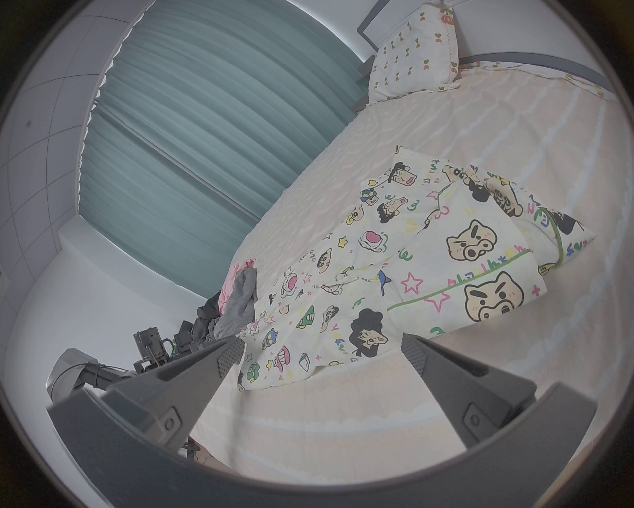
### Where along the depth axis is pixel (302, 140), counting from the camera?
It's 127.0 cm away.

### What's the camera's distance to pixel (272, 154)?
Roughly 131.1 cm.

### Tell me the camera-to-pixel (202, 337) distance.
It's 64.6 cm away.

